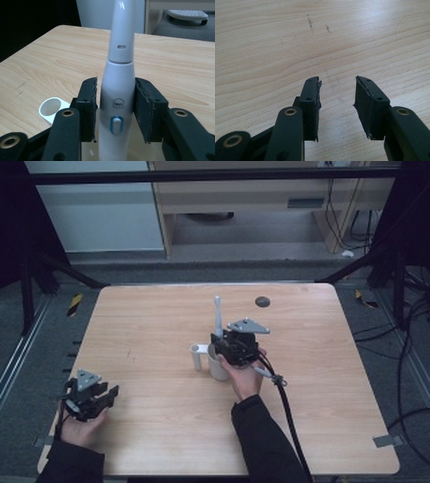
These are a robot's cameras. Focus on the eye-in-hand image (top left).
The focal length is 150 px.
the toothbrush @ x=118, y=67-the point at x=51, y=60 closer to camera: the toothbrush @ x=118, y=67
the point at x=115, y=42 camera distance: 8.2 centimeters
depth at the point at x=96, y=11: 124.0 centimeters
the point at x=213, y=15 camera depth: 170.6 centimeters
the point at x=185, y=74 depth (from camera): 27.2 centimeters
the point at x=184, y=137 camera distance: 5.4 centimeters
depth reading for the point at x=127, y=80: 8.6 centimeters
